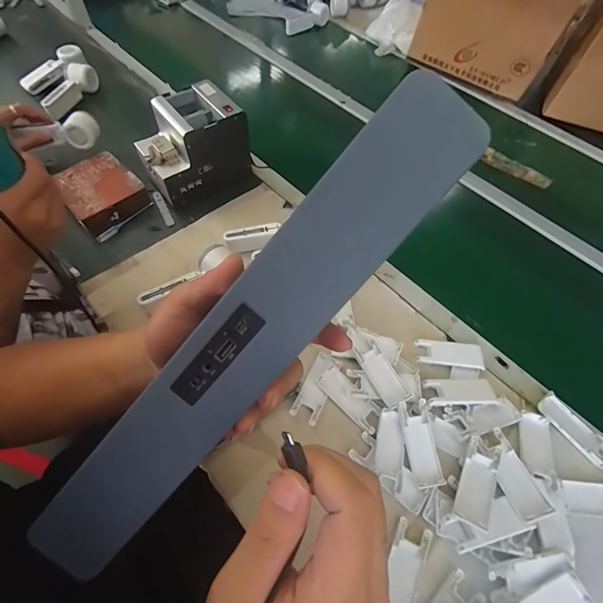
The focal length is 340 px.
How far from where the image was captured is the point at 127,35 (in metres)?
1.32

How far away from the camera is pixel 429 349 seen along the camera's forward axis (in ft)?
1.77

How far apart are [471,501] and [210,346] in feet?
1.28

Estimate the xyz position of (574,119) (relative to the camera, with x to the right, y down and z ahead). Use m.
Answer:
(0.720, -0.481, 0.902)

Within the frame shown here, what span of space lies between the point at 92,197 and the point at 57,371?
17.52 inches

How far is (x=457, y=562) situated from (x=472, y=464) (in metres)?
0.11

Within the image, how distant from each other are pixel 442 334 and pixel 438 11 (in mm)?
892

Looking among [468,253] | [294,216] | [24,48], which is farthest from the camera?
[24,48]

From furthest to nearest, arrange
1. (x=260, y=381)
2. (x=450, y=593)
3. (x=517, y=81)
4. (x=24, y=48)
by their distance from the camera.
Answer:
(x=24, y=48), (x=517, y=81), (x=450, y=593), (x=260, y=381)

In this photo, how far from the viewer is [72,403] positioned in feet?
0.97

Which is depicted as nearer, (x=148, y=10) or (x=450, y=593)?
(x=450, y=593)

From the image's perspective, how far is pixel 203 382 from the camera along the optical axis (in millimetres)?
202

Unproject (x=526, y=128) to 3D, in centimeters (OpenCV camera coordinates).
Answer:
(61.0, -46.8, 92.7)

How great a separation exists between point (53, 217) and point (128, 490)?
36.4 cm

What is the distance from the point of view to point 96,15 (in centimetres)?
119.3

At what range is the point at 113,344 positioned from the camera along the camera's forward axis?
0.30m

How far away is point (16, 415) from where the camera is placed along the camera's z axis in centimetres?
30.4

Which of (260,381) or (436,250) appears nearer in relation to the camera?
(260,381)

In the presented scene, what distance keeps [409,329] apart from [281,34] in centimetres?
125.1

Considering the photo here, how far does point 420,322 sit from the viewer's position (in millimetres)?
573

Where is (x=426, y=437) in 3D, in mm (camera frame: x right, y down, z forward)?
(167, 181, 454)

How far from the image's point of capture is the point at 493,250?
714 millimetres

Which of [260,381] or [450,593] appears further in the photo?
[450,593]
